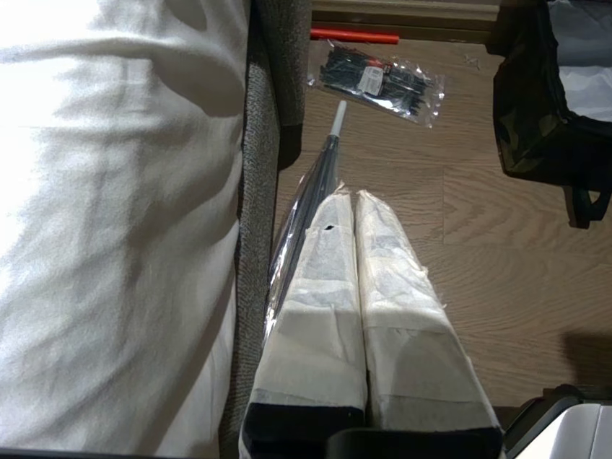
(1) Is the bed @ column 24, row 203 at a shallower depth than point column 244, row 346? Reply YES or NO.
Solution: YES.
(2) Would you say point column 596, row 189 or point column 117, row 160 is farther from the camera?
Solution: Point column 596, row 189.
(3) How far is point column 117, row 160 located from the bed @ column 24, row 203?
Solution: 0.040 m.
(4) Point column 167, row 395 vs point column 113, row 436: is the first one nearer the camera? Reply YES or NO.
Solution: NO.
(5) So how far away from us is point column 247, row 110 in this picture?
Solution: 0.433 m.
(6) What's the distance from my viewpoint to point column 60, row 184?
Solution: 0.173 m.
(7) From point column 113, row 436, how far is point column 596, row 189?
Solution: 0.784 m.
